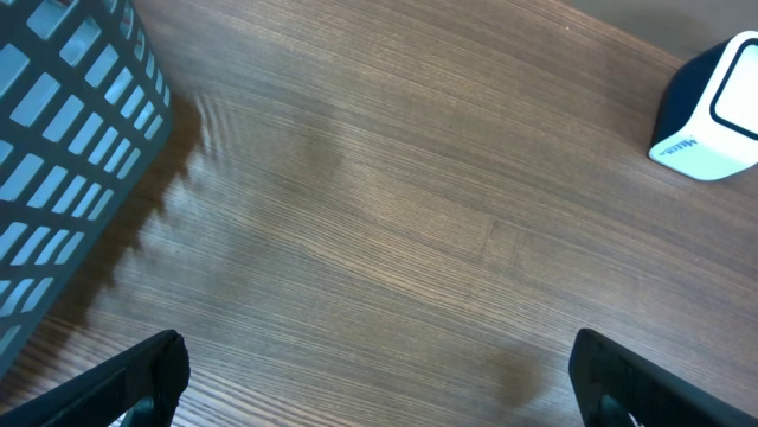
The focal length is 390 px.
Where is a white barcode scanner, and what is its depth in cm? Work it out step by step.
Pixel: (706, 126)
Endpoints: (703, 53), (703, 179)
Apparent size = 179 - 53 = 126 px
Real size ~ 13.1 cm
Distance from the camera = focal length * real size / apparent size = 390 * 13.1 / 126 = 40.5 cm
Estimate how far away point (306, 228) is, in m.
0.353
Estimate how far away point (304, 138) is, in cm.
36.8
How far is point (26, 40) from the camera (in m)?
0.162
